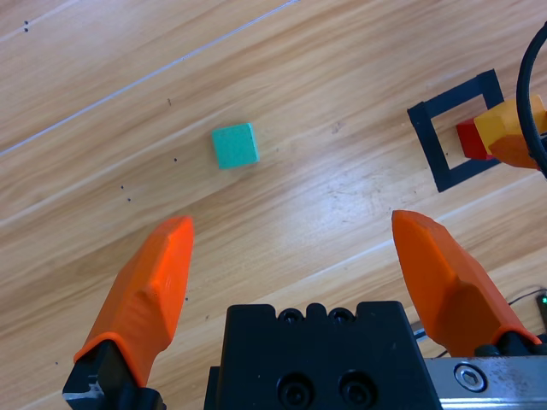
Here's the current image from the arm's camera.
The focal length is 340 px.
Q: Determine the distance from the green cube at [235, 145] to the tape square at [453, 128].
1. 0.445 m
2. 0.243 m
3. 0.133 m
4. 0.072 m
A: 2
Q: open gripper how much for the green cube?
1. 0.072 m
2. 0.042 m
A: 2
